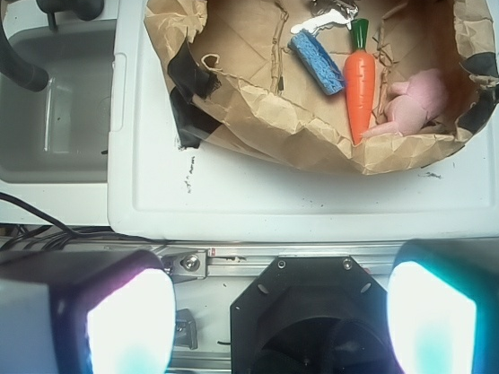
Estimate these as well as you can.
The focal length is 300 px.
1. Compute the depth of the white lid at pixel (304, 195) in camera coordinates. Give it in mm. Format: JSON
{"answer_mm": 296}
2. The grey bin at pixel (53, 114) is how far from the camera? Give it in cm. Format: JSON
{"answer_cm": 33}
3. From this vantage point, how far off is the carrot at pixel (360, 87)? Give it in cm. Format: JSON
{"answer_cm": 29}
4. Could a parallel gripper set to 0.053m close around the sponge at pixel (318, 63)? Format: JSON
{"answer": true}
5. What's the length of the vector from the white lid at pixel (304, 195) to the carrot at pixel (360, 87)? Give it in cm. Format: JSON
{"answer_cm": 12}
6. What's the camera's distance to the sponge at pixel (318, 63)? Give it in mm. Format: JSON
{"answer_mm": 283}
